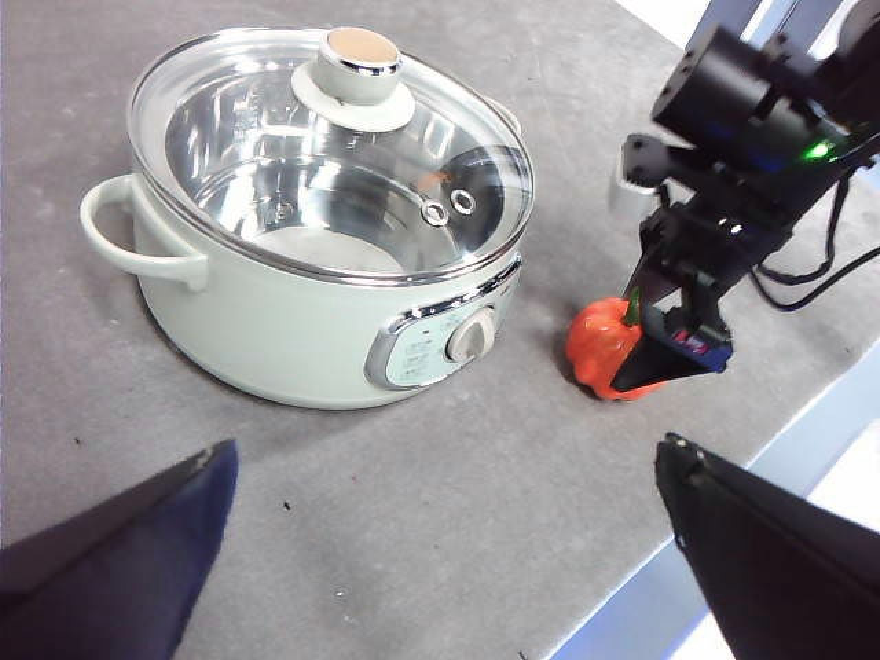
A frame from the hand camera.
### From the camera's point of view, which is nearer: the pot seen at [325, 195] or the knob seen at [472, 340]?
The knob

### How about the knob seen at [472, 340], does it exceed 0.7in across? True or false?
True

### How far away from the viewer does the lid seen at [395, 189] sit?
47.9cm

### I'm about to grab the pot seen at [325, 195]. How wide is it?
23.1cm

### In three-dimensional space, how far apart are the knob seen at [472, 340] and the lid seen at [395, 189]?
16.5cm

